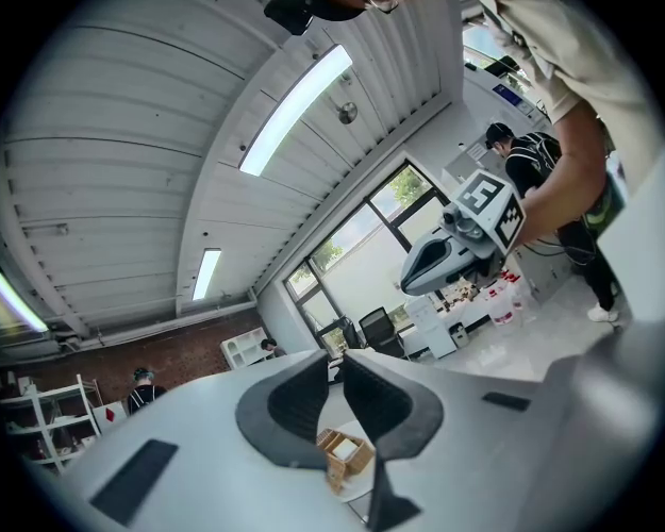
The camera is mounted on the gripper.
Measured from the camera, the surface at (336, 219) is two hundred seventy-six centimetres away.
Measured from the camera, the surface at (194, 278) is two hundred fifteen centimetres away.
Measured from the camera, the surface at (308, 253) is three hundred twenty-six centimetres away.
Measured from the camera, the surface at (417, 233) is two hundred thirty-one centimetres away.
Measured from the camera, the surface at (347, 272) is two hundred ninety-six centimetres away.
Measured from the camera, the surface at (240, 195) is one hundred sixty centimetres away.
